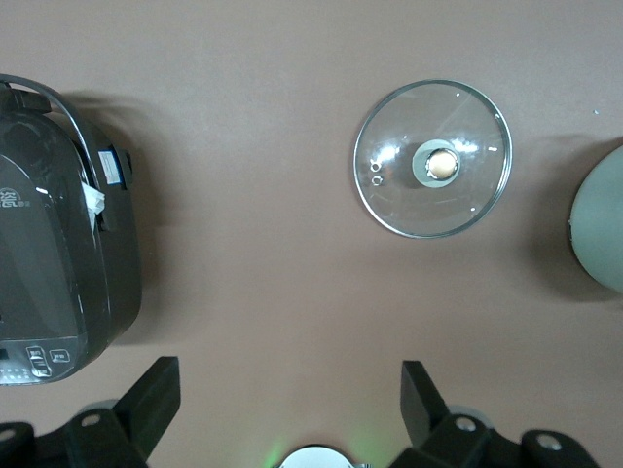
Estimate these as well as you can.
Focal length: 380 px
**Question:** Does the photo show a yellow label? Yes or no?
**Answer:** no

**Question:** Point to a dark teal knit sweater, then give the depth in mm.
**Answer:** I can't find the dark teal knit sweater in this picture.

